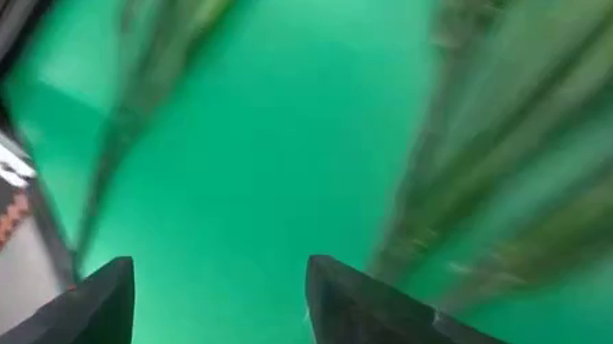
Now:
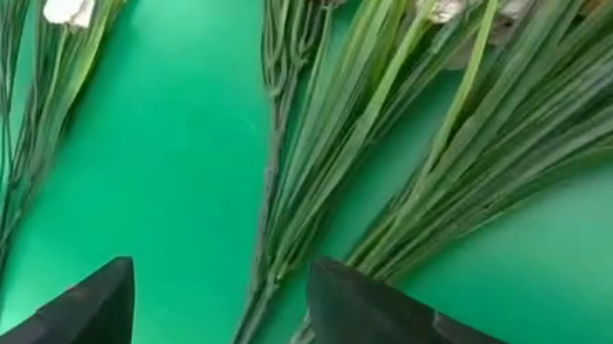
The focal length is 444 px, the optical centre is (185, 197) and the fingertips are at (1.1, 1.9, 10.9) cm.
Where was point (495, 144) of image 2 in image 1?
out of view
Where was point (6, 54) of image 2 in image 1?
out of view
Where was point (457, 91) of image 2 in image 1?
out of view
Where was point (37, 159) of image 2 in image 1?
[152, 86]
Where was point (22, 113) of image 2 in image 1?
[143, 35]
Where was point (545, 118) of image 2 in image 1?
out of view
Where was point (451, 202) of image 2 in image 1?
out of view
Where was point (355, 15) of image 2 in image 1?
out of view
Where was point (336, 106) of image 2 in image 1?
[525, 69]
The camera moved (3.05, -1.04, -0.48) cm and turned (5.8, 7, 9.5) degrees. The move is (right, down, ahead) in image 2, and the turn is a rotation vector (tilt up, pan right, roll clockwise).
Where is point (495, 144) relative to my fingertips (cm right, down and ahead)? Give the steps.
In image 1: out of view, so can't triangulate
Depth: about 13.8 cm
Right of the camera: about 9.8 cm
Down from the camera: about -1.7 cm
Offset = (right, down, depth) - fingertips = (9.8, -1.7, 13.8) - (1.1, 1.9, 10.9) = (8.7, -3.6, 2.9) cm
Is that point where the fingertips would close? no
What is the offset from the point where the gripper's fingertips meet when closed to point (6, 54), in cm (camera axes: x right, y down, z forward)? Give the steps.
In image 1: out of view, so can't triangulate
Depth: about 28.3 cm
Right of the camera = (x - centre x) * depth / focal length = (6 - 185) * 28.3 / 444 = -11.4 cm
Down from the camera = (y - centre y) * depth / focal length = (54 - 197) * 28.3 / 444 = -9.1 cm
Offset = (right, down, depth) - fingertips = (-11.4, -9.1, 28.3) - (1.1, 1.9, 10.9) = (-12.5, -11.0, 17.4) cm
Is that point where the fingertips would close? no
